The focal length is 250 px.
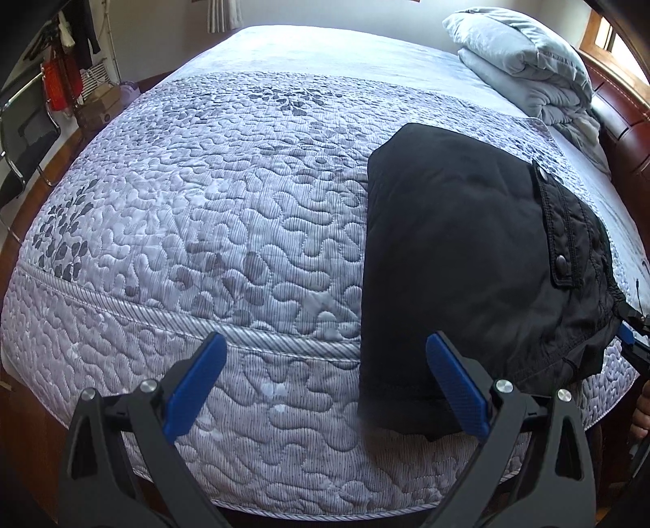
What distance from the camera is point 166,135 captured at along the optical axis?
1.010 feet

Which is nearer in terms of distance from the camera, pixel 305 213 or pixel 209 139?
pixel 305 213

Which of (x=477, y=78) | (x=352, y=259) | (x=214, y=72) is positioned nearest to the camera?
(x=352, y=259)

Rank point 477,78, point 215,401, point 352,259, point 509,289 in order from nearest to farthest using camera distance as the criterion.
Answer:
1. point 509,289
2. point 215,401
3. point 352,259
4. point 477,78

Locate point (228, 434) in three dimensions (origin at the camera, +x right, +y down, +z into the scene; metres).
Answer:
(-0.072, 0.123, 0.142)

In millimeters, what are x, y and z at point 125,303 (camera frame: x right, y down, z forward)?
(-189, 34, 176)

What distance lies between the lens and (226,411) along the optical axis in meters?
0.151

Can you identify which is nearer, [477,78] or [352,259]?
[352,259]

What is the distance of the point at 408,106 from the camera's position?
1.411ft

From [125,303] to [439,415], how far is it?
0.268 metres

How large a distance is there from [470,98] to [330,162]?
646 millimetres

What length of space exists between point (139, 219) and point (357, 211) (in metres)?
0.243

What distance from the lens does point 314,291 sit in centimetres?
20.2

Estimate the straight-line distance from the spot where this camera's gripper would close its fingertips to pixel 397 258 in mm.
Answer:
67

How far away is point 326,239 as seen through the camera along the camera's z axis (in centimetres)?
22.6

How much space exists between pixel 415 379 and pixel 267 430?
110 millimetres

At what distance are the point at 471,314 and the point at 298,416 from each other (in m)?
0.136

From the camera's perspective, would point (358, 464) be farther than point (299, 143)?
No

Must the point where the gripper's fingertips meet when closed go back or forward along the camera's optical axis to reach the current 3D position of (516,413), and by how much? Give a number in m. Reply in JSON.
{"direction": "back", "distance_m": 0.081}

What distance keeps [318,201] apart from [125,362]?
0.246 metres

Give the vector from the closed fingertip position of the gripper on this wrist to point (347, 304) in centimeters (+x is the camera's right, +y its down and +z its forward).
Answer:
(1.7, -0.4, 7.1)

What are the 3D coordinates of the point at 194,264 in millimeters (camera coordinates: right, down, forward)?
(-118, -2, 200)

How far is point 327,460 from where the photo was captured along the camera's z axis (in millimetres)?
140

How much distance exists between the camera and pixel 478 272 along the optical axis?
13.5cm

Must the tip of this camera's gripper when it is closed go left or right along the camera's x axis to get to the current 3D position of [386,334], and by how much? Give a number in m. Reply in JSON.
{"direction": "right", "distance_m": 0.036}

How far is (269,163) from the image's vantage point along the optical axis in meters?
0.272

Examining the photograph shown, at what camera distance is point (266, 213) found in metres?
0.233
